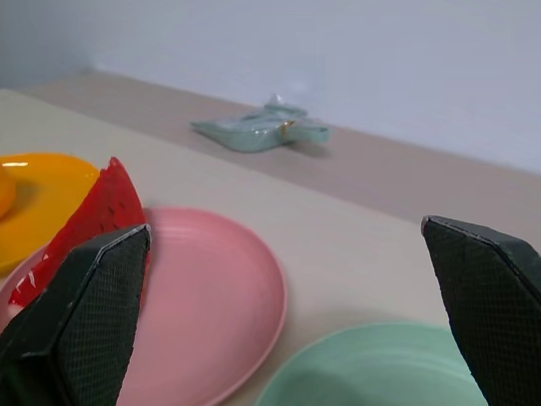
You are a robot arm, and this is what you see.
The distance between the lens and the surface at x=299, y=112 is 25 inches.
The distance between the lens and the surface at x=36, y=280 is 10 inches.
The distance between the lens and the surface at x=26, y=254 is 12 inches.
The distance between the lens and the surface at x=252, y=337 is 10 inches.
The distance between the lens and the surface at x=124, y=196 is 12 inches.
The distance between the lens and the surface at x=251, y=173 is 18 inches.
